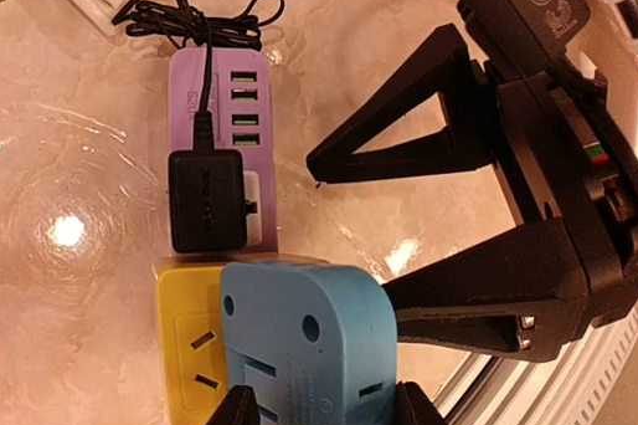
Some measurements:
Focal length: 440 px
> If you stood beside the camera facing the same way as the lens, which side is the black adapter on, left or right?
left
> A caption banner slides in from one edge of the photo. From which edge, top or bottom, must it come to cover the purple power strip before the black adapter?
top
